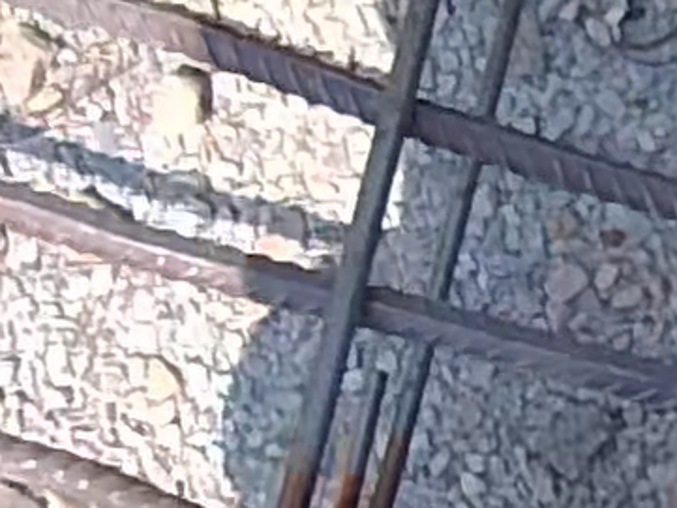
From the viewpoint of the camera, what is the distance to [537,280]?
1.547ft

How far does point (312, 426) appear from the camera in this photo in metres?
0.265

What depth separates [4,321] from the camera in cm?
48.2

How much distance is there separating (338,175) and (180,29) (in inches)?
7.87

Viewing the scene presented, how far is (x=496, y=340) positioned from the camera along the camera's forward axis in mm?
274

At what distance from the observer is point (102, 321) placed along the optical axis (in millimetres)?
480

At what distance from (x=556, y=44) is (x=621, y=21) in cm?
2.7

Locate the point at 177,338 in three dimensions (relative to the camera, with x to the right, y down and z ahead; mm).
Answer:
(-61, 31, 480)

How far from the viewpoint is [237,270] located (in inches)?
10.77

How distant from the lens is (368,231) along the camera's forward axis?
10.66 inches

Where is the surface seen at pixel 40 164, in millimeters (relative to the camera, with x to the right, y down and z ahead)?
(-113, -35, 479)

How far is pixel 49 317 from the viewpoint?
1.576ft

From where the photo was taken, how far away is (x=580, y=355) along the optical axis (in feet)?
0.904

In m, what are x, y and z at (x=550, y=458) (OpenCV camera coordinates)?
(0.081, 0.077, 0.478)
